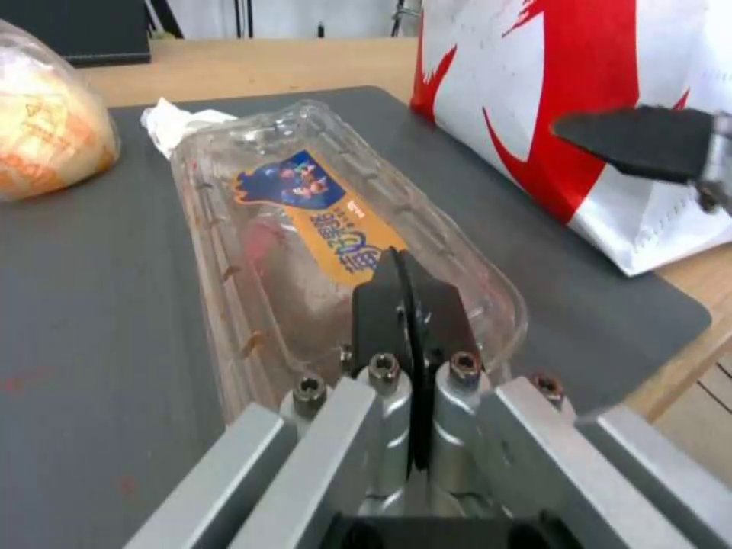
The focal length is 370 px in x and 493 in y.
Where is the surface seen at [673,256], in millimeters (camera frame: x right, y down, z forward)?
(194, -9, 230)

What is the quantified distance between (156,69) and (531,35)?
45.4 centimetres

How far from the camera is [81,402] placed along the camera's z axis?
0.502 feet

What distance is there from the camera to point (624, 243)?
225 mm

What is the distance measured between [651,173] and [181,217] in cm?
25.8

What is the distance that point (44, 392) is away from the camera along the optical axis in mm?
155

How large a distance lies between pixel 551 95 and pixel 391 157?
0.139m

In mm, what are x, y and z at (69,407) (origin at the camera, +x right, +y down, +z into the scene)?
(-122, 41, 151)

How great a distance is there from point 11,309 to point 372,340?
19.4 cm

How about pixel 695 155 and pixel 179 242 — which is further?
pixel 179 242

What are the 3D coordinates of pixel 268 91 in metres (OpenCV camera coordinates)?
(-0.123, -0.174, 0.464)

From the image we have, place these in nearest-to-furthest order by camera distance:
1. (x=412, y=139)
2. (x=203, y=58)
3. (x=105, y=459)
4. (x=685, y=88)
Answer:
(x=105, y=459)
(x=685, y=88)
(x=412, y=139)
(x=203, y=58)

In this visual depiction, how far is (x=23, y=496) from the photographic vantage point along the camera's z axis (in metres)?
0.127

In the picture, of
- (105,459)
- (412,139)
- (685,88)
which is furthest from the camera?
(412,139)

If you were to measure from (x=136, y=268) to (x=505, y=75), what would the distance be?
258 millimetres

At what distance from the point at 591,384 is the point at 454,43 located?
0.747ft

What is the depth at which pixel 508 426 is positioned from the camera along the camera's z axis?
0.262 ft

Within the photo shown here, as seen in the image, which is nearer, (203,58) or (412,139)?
(412,139)

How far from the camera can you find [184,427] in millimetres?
147

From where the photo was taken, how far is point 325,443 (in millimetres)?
73

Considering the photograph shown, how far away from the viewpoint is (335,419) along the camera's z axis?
0.079 metres

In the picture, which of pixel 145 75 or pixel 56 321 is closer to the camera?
pixel 56 321

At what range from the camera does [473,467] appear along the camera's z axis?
95 millimetres
